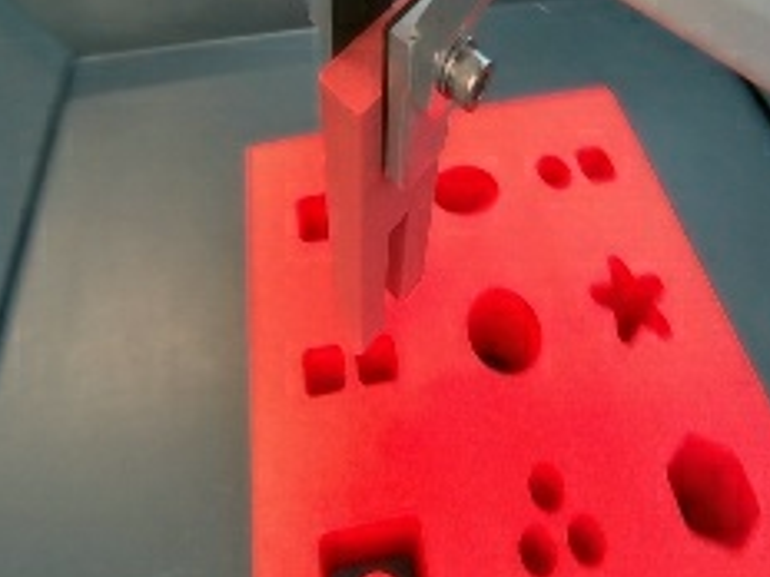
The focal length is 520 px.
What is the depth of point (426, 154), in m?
0.148
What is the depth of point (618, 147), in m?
0.300
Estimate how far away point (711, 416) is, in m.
0.224
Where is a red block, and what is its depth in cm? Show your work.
Pixel: (562, 442)
Endpoints: (253, 374), (755, 374)
Apparent span = 755 - 253 = 502 px
Physical span ~ 22.8 cm
Distance from the camera = focal length * physical span / apparent span = 520 * 22.8 / 502 = 23.6 cm
